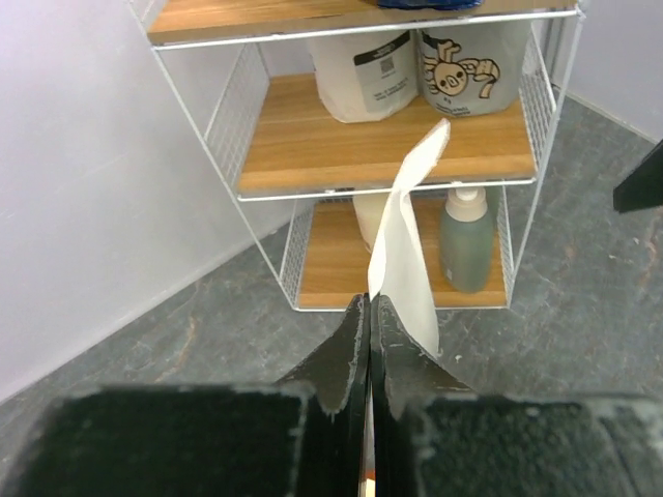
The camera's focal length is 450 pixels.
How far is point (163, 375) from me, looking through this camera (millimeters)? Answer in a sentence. The camera is separated from point (163, 375) by 644mm.
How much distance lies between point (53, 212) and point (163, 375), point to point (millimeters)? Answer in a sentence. Going straight from point (53, 212) to point (163, 375) covers 253mm.
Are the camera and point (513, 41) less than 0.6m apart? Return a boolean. True
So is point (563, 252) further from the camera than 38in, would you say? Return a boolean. False
